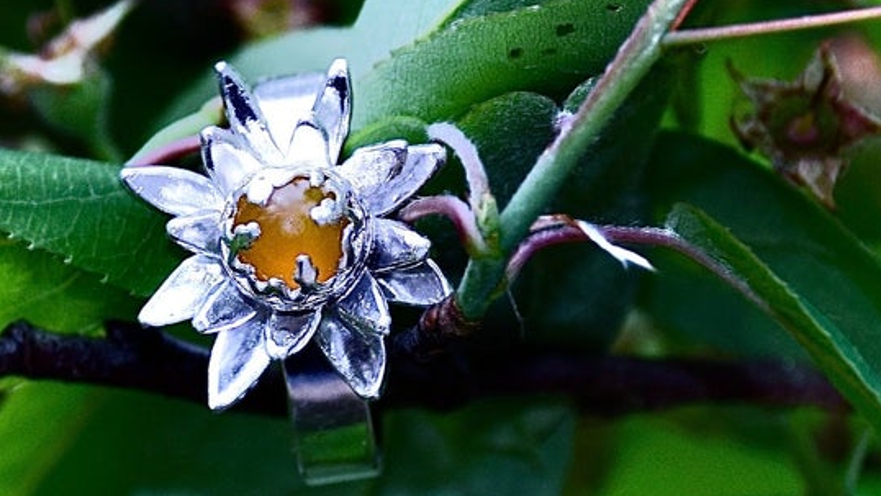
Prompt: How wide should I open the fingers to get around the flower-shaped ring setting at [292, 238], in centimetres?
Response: 2.0 centimetres.

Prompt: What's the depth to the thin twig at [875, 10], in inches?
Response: 9.9 inches.

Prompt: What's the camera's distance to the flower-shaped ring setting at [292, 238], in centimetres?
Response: 24.6 centimetres.

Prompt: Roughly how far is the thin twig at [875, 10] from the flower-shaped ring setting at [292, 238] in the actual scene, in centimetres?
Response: 4.5 centimetres.

